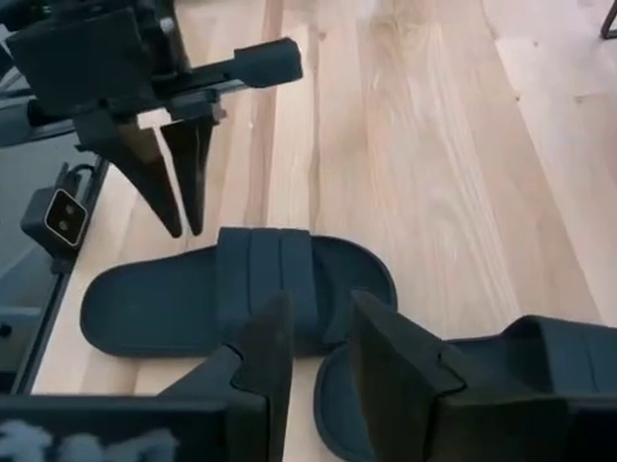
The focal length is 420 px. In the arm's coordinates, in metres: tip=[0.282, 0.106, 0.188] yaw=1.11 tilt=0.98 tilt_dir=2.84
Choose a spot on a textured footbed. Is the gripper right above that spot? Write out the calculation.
Textured footbed: pixel (150, 305)
Going straight down, the gripper lands at: (364, 434)
Error right in the image ~ -0.149 m
Error up in the image ~ 0.090 m
Image right, in the arm's axes = (cos(yaw), sin(yaw)) = (cos(1.11), sin(1.11)) = (0.445, 0.896)
Image up, in the arm's axes = (-sin(yaw), cos(yaw)) = (-0.896, 0.445)
Move = error right * image right + error up * image up = -0.149 * (0.445, 0.896) + 0.090 * (-0.896, 0.445) = (-0.147, -0.093) m
Goal = tip + move = (0.282, 0.106) + (-0.147, -0.093) = (0.135, 0.013) m
Distance to move = sqrt((-0.147)**2 + (-0.093)**2) = 0.174 m
Lined up (within 0.02 m)? 0.174 >= 0.02, so no
